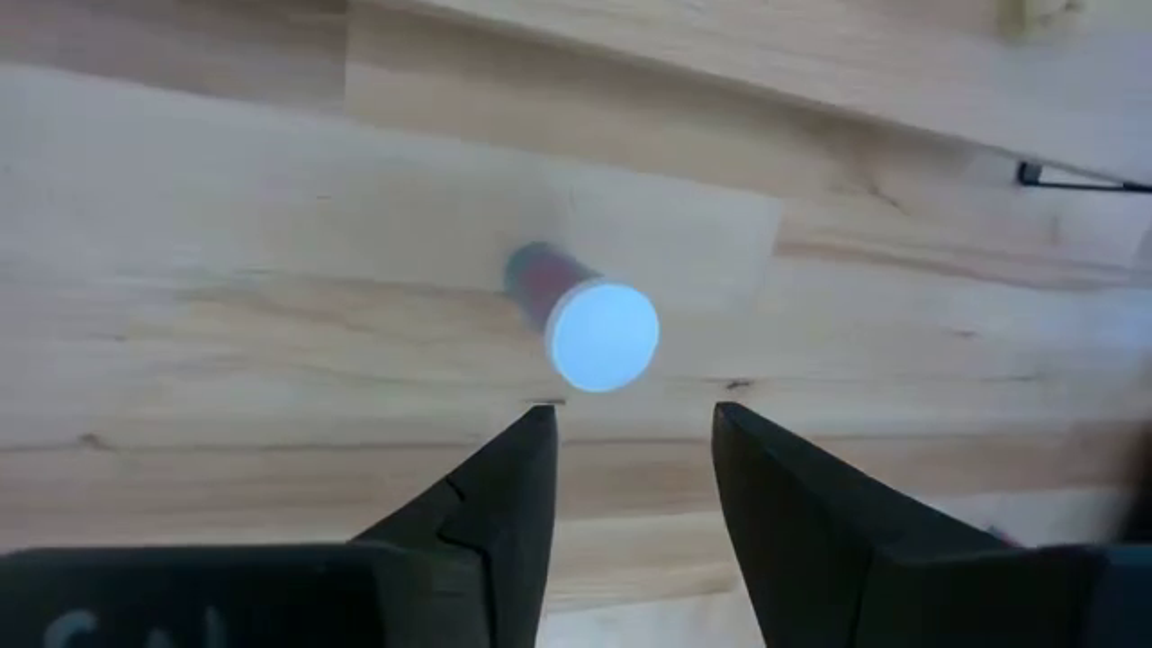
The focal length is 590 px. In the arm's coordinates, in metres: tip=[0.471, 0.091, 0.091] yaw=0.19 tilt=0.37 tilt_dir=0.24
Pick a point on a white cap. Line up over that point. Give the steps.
White cap: at (602, 333)
Spot straight below the gripper: (582, 377)
Offset right in the picture ≈ 0.006 m
Offset up in the picture ≈ 0.010 m
Picture right, in the arm's axes = (cos(yaw), sin(yaw)) = (cos(0.19), sin(0.19)) = (0.982, 0.189)
Picture up, in the arm's axes = (-sin(yaw), cos(yaw)) = (-0.189, 0.982)
Move = offset right × picture right + offset up × picture up = 0.006 × (0.982, 0.189) + 0.010 × (-0.189, 0.982) = (0.004, 0.011) m
Target = tip + move = (0.471, 0.091) + (0.004, 0.011) = (0.475, 0.102) m
Length of the move = √(0.004² + 0.011²) = 0.012 m
Lined up to begin with (within 0.02 m)? 0.012 < 0.02, so yes
